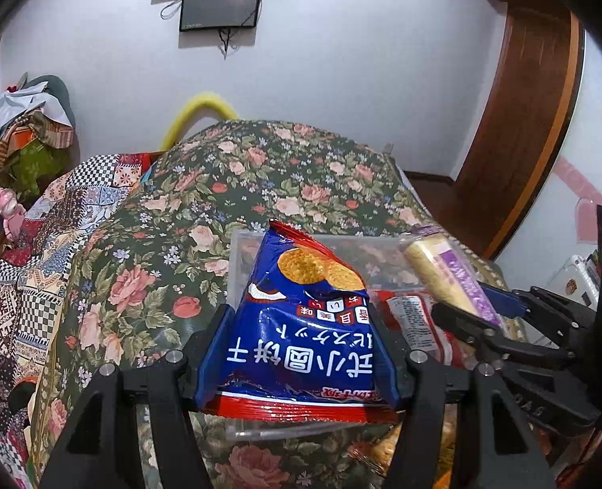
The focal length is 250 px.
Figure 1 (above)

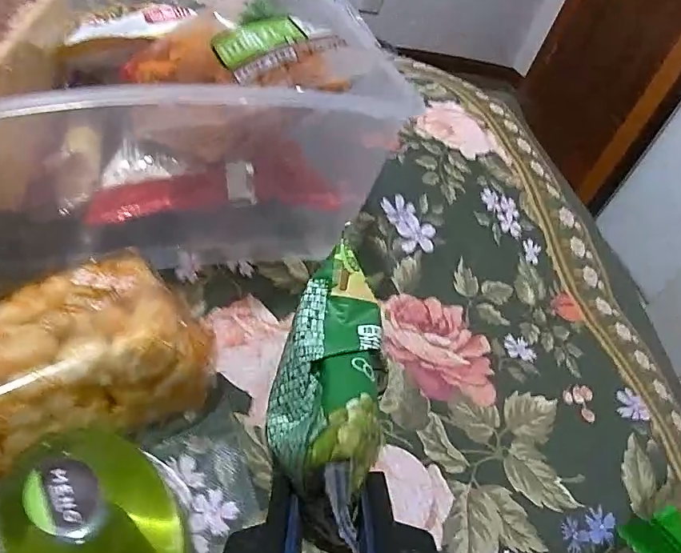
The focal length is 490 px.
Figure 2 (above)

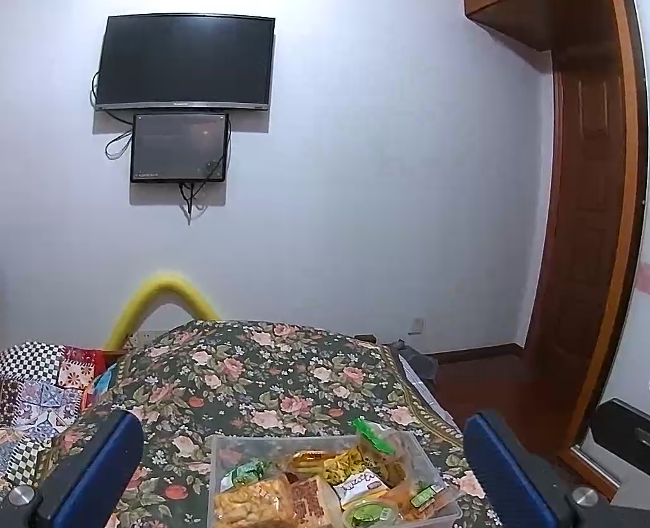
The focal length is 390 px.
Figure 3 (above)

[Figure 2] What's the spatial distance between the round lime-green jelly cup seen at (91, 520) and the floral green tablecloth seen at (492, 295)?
18.2 centimeters
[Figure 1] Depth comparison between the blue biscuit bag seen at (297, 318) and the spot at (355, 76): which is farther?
The farther one is the spot at (355, 76).
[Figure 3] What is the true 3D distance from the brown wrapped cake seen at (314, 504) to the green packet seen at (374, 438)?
Somewhere around 12.9 centimeters.
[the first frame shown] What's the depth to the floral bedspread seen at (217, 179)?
About 43.4 centimeters from the camera.
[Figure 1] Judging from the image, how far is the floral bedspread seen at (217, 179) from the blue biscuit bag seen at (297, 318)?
The distance is about 40.3 centimeters.
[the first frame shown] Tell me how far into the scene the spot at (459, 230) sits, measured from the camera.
Approximately 155.7 centimeters.
